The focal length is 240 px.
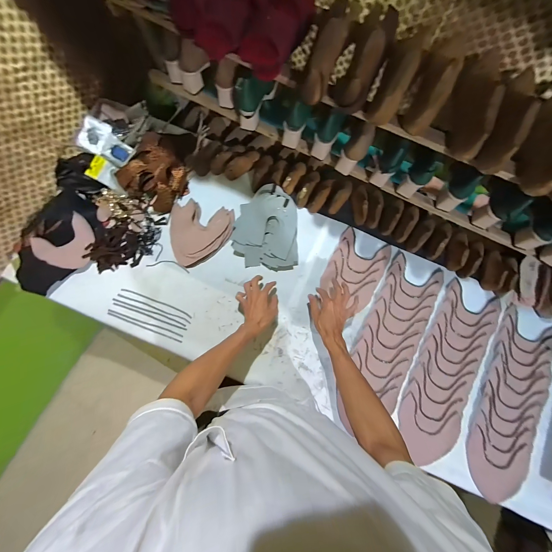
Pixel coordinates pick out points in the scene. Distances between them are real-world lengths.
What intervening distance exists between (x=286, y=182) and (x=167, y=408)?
2.192 ft

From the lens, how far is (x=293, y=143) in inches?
27.49

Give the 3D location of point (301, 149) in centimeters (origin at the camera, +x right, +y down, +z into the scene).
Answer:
(7.7, -39.2, 73.9)

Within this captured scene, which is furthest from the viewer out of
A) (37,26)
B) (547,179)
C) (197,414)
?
(37,26)

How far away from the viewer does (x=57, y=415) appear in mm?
1360

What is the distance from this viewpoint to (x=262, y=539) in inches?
6.64

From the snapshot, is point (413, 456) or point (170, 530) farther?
point (413, 456)

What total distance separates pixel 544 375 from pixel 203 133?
1.301 m

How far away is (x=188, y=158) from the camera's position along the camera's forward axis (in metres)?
0.807

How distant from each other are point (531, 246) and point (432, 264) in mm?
231

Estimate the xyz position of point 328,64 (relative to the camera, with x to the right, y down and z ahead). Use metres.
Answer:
(0.104, -0.424, 0.478)

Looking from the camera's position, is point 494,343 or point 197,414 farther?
point 494,343

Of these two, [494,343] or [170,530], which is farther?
[494,343]

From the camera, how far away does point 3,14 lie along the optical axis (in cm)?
57.2

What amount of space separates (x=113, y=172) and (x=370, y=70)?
2.487ft

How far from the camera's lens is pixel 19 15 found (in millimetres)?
590

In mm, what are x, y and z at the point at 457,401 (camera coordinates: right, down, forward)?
(522, 360, 687)

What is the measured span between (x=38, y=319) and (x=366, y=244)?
1.417 metres

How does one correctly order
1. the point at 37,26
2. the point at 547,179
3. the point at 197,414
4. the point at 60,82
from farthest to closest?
the point at 60,82 > the point at 37,26 > the point at 547,179 > the point at 197,414

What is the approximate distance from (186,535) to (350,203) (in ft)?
2.650

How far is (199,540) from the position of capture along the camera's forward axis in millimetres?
166

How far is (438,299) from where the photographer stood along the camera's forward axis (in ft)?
2.430

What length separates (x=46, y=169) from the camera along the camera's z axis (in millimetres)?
812
